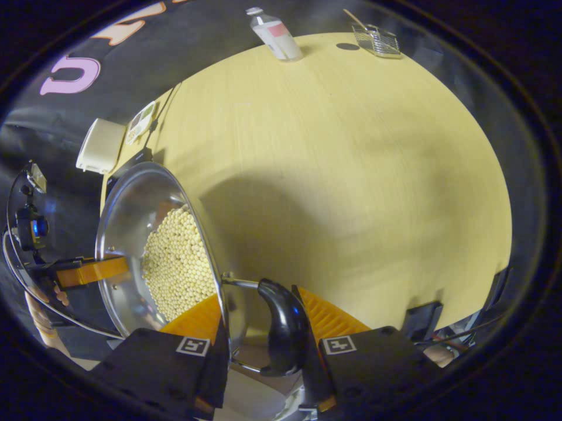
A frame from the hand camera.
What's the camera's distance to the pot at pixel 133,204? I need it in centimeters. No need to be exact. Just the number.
21
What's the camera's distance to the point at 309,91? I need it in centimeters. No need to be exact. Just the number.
27
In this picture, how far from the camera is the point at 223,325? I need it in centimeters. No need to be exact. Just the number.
8
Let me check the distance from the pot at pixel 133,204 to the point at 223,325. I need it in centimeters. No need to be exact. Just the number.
24
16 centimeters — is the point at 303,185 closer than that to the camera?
no
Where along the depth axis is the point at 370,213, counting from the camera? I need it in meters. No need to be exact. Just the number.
0.22
